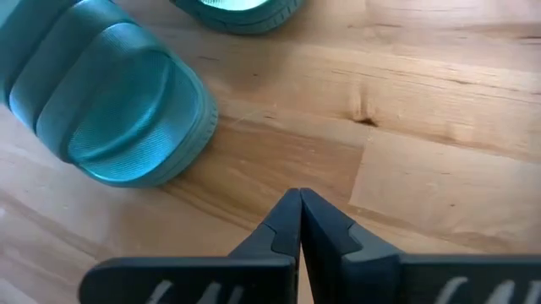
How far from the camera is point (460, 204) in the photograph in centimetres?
13.4

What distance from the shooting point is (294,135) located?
16.5cm

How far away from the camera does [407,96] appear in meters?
0.15

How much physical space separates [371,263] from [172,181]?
16.2 centimetres

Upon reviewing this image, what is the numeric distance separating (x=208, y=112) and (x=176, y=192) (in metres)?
0.06

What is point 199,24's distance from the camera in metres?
0.21

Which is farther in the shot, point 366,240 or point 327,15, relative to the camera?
point 327,15

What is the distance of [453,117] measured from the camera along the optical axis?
143 mm

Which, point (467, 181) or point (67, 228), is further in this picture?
point (67, 228)

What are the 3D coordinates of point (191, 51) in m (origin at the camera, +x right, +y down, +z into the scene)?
(-0.063, -0.075, 0.202)

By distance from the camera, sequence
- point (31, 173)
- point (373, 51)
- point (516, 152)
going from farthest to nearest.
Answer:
point (31, 173) > point (373, 51) > point (516, 152)

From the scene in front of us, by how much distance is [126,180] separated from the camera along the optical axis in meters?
0.16

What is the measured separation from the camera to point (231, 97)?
184 mm

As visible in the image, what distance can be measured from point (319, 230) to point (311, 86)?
11.4 cm

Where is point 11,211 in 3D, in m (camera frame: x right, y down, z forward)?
(-0.213, 0.048, 0.219)

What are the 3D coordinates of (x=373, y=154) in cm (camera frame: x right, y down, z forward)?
(5.3, 0.2, 15.0)

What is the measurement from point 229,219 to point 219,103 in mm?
77

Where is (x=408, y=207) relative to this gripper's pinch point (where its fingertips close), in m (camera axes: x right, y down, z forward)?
(0.057, 0.010, 0.031)

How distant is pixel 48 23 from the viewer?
0.508 feet

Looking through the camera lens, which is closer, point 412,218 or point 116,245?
point 412,218

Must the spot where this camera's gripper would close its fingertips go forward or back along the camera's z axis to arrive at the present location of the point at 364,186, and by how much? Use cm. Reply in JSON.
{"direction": "forward", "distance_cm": 3.9}

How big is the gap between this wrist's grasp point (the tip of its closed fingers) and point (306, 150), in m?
0.06

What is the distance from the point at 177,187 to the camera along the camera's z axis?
18.1 cm

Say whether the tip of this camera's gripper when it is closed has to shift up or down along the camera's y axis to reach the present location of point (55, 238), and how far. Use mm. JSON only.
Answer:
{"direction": "down", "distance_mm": 45}

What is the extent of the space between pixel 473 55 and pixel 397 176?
7.8cm

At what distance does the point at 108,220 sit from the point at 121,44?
119 mm

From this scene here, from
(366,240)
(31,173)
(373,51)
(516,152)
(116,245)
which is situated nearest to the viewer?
(366,240)
